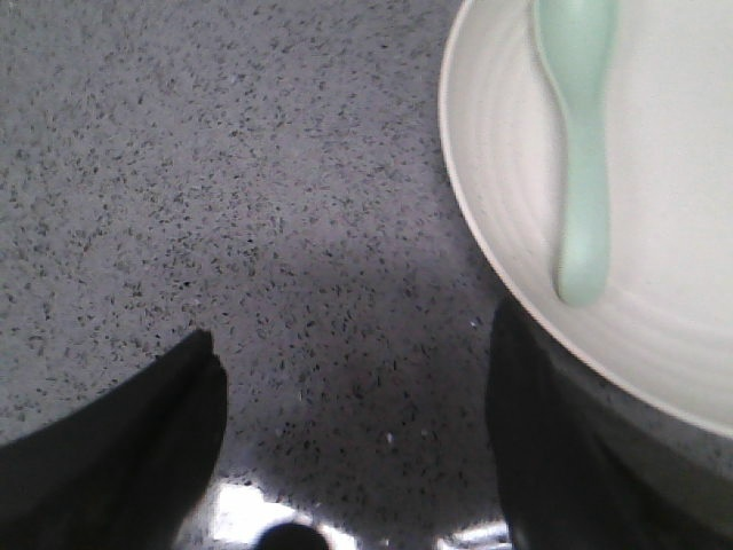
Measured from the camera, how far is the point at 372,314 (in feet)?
0.718

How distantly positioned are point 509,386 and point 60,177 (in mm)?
222

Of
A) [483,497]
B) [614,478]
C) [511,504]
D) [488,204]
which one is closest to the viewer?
[614,478]

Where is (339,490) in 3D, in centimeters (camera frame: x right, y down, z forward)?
(-1.0, 8.5, 20.0)

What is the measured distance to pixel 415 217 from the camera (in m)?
0.231

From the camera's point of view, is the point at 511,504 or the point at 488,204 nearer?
the point at 511,504

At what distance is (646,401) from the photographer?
0.187 metres

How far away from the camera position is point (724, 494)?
0.068 meters

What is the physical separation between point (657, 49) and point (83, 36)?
0.266 metres

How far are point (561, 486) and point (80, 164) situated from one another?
23.8 cm

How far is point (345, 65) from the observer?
257 millimetres

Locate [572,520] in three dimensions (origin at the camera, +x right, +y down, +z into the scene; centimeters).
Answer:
(2.8, 3.7, 7.8)

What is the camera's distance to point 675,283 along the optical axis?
215 millimetres

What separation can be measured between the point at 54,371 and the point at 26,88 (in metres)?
0.135

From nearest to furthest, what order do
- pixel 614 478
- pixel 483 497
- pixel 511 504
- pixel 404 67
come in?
1. pixel 614 478
2. pixel 511 504
3. pixel 483 497
4. pixel 404 67

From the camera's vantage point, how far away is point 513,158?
0.776ft

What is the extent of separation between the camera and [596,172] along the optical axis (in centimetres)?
22.0

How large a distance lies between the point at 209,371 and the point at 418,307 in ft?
0.408

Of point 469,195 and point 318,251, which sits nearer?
point 469,195

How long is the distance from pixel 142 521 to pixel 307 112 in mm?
195

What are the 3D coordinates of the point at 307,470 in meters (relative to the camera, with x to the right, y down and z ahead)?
(-0.022, 0.079, 0.203)

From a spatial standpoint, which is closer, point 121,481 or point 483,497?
point 121,481

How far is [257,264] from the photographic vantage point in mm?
229
